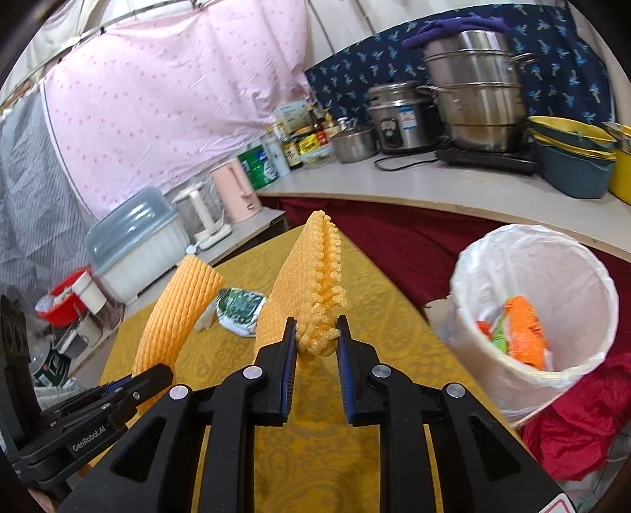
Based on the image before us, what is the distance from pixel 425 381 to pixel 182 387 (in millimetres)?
218

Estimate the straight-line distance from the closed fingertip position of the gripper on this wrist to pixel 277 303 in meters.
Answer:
0.040

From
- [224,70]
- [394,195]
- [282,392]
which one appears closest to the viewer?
[282,392]

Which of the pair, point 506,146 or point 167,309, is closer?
point 167,309

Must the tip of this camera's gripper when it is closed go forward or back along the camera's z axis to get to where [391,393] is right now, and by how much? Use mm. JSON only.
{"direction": "back", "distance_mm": 65}

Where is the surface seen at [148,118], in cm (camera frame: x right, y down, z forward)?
(-69.3, -60.4, 68.7)

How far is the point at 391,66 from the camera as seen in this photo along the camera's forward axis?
727 millimetres

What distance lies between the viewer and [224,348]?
0.340 meters

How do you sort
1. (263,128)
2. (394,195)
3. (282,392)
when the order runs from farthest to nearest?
(263,128) > (394,195) > (282,392)

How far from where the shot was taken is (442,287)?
0.691m

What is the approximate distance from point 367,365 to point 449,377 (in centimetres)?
17.4

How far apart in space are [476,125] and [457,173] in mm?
138

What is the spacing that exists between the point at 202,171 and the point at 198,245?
14.64 inches

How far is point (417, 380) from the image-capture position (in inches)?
8.15

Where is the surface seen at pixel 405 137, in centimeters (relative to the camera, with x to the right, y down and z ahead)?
(28.7, -41.9, 68.5)

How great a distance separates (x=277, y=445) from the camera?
19.8 cm

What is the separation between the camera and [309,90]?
1.126 metres

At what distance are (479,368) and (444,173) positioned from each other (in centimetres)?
47.9

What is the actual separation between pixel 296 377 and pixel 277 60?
4.413 ft

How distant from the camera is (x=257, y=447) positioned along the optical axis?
200 mm

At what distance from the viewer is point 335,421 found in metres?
0.205

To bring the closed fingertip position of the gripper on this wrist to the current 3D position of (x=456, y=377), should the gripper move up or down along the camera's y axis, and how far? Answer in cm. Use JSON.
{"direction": "down", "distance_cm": 7.3}

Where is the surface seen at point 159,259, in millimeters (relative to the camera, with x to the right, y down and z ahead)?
(-548, -21, 726)

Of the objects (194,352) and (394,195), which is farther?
(394,195)

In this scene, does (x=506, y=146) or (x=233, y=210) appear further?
(x=233, y=210)

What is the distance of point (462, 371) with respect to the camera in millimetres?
195

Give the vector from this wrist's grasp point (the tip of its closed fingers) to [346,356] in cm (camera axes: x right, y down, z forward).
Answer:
(0.9, -0.3, -4.4)
